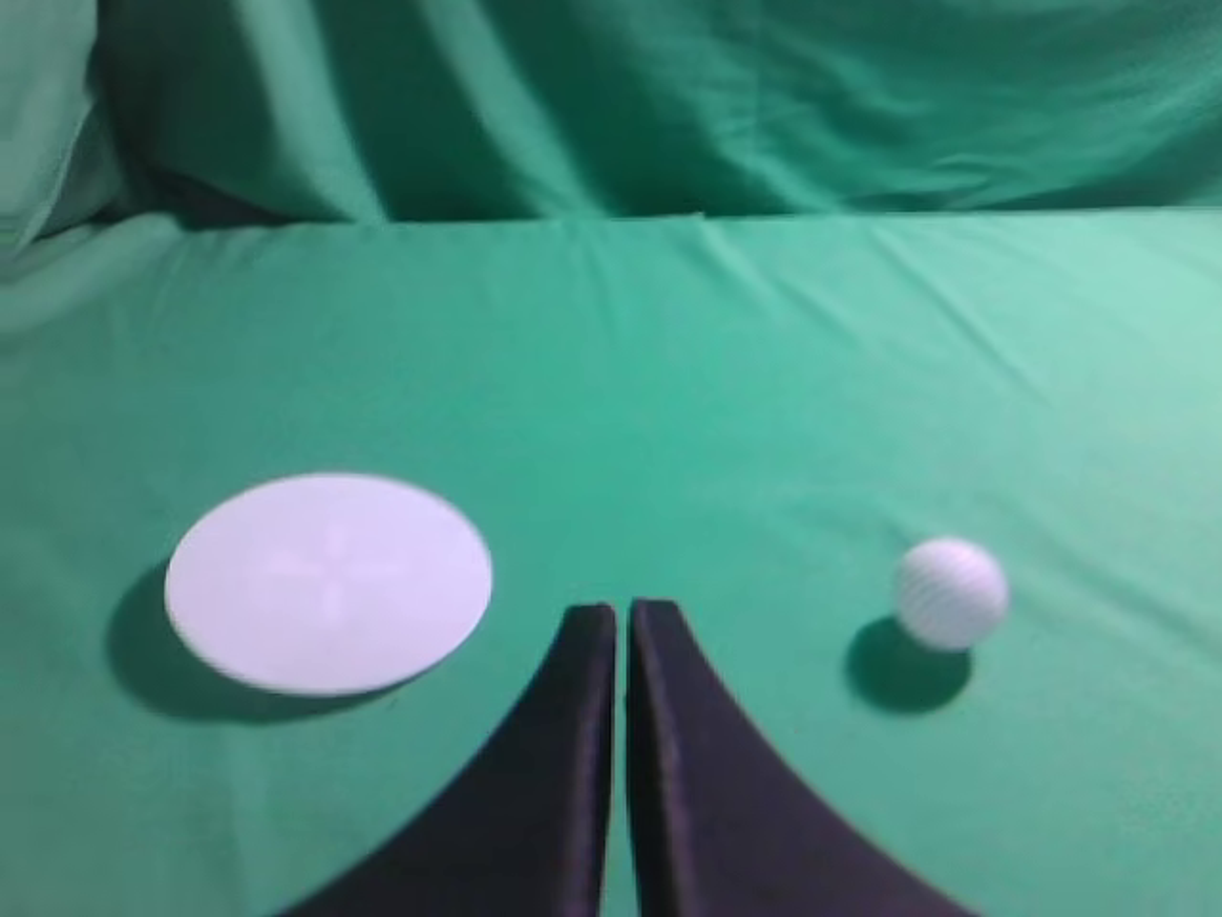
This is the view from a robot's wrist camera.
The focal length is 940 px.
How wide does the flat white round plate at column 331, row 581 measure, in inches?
4.6 in
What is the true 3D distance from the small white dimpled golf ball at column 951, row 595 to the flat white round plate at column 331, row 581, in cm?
22.8 cm
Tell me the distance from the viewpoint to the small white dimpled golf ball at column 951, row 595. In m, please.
0.330 m
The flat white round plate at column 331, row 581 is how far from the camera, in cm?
36.1 cm
